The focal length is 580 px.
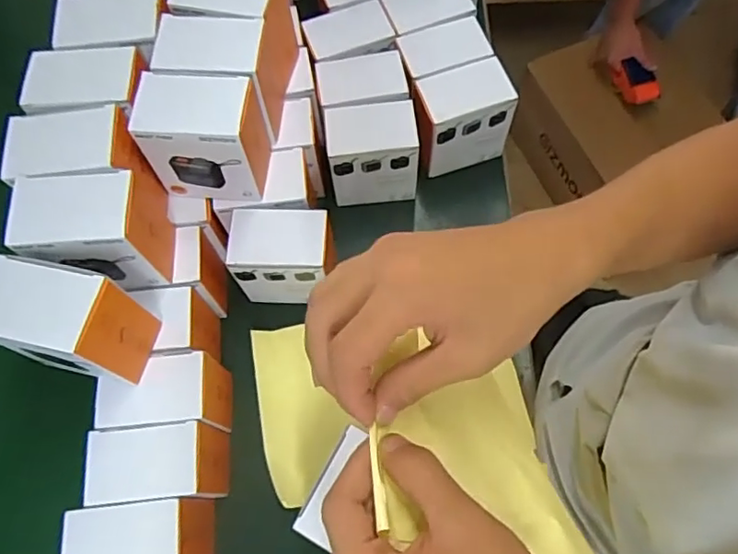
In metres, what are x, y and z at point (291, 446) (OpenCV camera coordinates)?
(-0.082, 0.179, 0.609)

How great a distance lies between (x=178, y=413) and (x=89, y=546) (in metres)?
0.12

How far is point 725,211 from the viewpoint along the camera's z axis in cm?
34.0

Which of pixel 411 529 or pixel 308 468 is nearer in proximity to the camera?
pixel 411 529

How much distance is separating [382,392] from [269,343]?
38.5 centimetres

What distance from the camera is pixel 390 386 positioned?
0.28 meters

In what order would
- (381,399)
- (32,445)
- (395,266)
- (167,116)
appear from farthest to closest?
(32,445), (167,116), (381,399), (395,266)

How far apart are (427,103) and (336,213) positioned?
17.2 cm

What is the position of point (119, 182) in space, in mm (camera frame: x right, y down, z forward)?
(-204, -77, 472)

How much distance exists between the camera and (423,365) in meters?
0.28

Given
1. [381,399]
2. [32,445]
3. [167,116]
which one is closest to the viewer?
[381,399]

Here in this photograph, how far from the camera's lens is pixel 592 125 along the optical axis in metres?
1.59

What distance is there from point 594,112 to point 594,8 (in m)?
0.36

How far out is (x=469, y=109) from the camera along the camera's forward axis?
0.62 m

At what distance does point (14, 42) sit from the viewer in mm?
1052

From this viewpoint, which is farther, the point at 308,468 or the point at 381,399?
the point at 308,468

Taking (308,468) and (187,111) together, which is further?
(308,468)

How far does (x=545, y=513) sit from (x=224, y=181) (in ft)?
1.37

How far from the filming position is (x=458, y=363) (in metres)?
0.27

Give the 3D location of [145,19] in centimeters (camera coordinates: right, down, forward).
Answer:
(-20.9, -24.1, 54.3)

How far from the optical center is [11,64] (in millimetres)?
1066

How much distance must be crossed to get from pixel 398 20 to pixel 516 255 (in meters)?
0.50

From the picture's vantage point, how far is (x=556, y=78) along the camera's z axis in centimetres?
149.7
